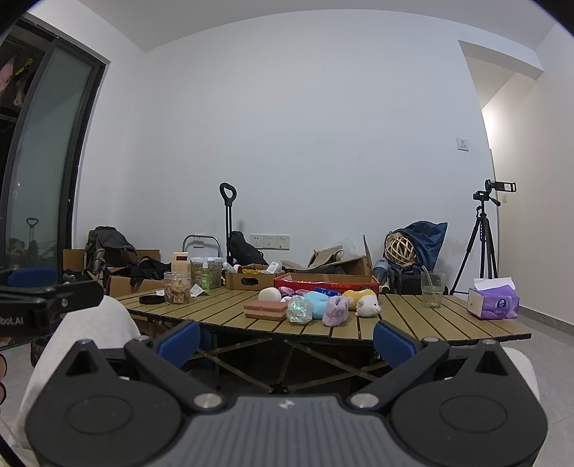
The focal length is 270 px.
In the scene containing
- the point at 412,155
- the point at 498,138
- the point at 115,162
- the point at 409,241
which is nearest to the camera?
the point at 409,241

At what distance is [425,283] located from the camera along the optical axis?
0.729 metres

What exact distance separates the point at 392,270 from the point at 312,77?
4.694ft

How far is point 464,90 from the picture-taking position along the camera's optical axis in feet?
4.390

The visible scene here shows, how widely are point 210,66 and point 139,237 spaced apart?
1.529 metres

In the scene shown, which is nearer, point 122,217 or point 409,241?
point 409,241

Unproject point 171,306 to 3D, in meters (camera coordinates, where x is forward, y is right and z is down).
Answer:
(0.709, -0.334, 0.135)

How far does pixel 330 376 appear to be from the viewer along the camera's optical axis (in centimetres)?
60.0

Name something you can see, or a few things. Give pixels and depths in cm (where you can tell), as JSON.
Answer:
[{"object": "lilac plush", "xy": [335, 311], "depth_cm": 56.9}, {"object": "light-blue plush", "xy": [316, 301], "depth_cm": 65.2}, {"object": "crinkled iridescent pouch", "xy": [300, 310], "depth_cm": 58.5}, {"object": "pink sponge block", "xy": [266, 310], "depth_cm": 62.4}, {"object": "yellow-and-white plush", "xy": [362, 301], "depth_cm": 64.9}, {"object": "red cardboard tray", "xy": [327, 281]}]

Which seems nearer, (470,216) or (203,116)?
(470,216)

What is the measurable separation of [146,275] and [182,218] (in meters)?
0.664

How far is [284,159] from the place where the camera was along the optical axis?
1.628m

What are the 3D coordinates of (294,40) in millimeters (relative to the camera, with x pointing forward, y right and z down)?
(1572, 54, -1715)

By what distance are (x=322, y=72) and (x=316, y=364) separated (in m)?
1.842

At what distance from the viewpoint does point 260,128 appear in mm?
1651

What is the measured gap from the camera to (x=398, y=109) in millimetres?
1460

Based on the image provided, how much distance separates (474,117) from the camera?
133.9 centimetres

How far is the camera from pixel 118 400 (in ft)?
0.158
